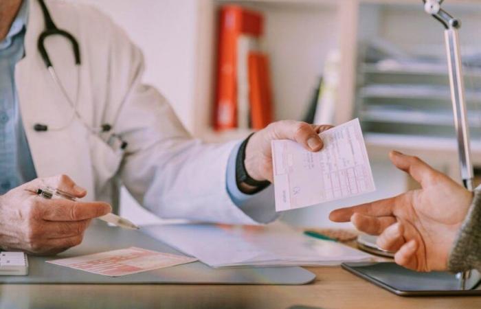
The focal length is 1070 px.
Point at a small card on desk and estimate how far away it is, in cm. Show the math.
Position in the image: (124, 261)
Endpoints: (47, 261), (196, 259)
Span in pixels = √((196 − 47)² + (261 − 259)²) = 149 px
Real span ≈ 18.7 cm
Distance from the camera = focal length × real span / span in pixels = 1070 × 18.7 / 149 = 134.3 cm
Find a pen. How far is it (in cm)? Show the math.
Position in the image: (105, 218)
Endpoints: (38, 189), (138, 228)
Span in pixels = √((138 − 38)² + (228 − 189)²) = 107 px
Real span ≈ 14.0 cm
Distance from the camera = focal length × real span / span in pixels = 1070 × 14.0 / 107 = 140.0 cm
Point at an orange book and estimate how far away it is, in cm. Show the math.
Position in the image: (229, 60)
Endpoints: (220, 129), (240, 7)
Span in pixels = √((240 − 220)² + (129 − 7)²) = 124 px
Real span ≈ 29.4 cm
Distance from the camera = focal length × real span / span in pixels = 1070 × 29.4 / 124 = 253.7 cm
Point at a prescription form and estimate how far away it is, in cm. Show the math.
Position in the image: (322, 169)
Endpoints: (274, 185), (366, 152)
Span in pixels = √((366 − 274)² + (185 − 152)²) = 98 px
Real span ≈ 12.0 cm
Distance from the camera = focal length × real span / span in pixels = 1070 × 12.0 / 98 = 131.0 cm
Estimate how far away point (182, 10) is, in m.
2.660
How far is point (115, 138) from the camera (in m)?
1.808
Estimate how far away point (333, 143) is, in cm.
133.1
